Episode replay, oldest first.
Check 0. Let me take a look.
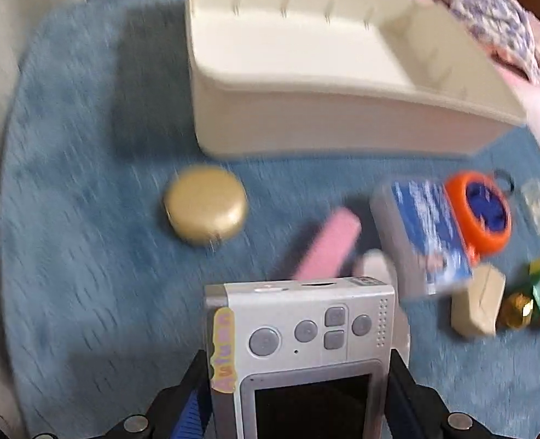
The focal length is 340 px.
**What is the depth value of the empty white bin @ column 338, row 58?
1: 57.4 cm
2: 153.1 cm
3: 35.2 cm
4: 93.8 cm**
3: 35.2 cm

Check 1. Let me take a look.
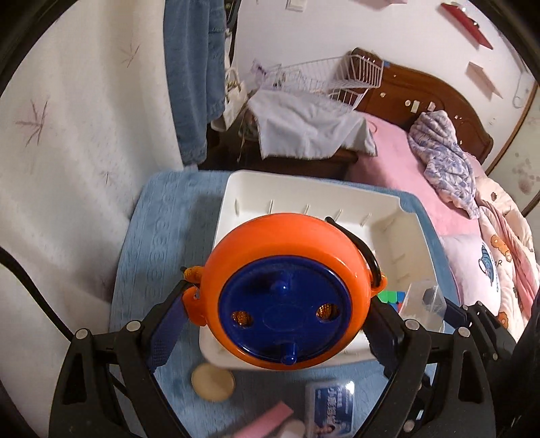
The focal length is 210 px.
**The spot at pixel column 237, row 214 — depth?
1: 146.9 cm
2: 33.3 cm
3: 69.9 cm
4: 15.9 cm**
2: 33.3 cm

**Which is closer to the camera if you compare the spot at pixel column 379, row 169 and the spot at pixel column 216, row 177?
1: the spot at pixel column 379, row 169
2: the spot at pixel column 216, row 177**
2: the spot at pixel column 216, row 177

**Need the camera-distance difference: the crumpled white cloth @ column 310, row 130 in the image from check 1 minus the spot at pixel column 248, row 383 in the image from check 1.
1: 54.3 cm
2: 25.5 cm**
1: 54.3 cm

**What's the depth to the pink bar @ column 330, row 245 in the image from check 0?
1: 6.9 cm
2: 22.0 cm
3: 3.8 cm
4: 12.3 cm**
2: 22.0 cm

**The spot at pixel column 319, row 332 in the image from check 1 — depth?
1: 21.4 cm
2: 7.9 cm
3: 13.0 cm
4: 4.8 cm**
2: 7.9 cm

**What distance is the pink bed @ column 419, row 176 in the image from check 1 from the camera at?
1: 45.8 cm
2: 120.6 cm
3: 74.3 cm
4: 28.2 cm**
3: 74.3 cm

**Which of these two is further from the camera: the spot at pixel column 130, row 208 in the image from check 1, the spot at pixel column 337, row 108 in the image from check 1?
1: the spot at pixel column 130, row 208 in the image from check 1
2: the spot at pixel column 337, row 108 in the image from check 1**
2: the spot at pixel column 337, row 108 in the image from check 1

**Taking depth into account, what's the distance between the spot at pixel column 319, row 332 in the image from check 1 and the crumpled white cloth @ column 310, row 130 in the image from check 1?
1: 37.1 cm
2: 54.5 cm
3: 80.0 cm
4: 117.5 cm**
3: 80.0 cm

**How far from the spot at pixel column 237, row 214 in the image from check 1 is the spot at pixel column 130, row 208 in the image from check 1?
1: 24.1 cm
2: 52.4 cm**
1: 24.1 cm

